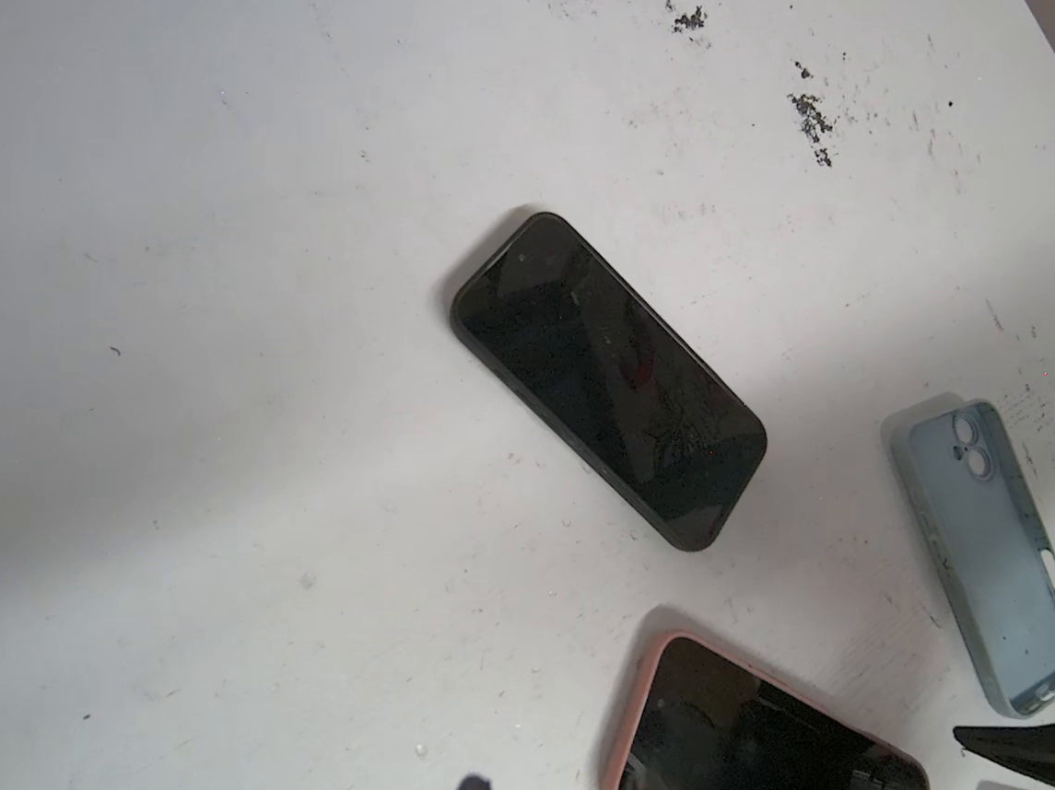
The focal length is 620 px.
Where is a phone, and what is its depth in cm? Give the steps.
Location: (557, 324)
Edges: (491, 259), (737, 499)
Apparent size = √((737 - 491)² + (499 - 259)²) = 344 px
True size ≈ 14.9 cm
Depth = focal length × true size / apparent size = 620 × 14.9 / 344 = 26.9 cm
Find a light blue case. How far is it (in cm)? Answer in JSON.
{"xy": [957, 466], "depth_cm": 34.5}
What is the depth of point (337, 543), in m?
0.229
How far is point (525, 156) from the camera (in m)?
0.299
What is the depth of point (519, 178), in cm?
29.4
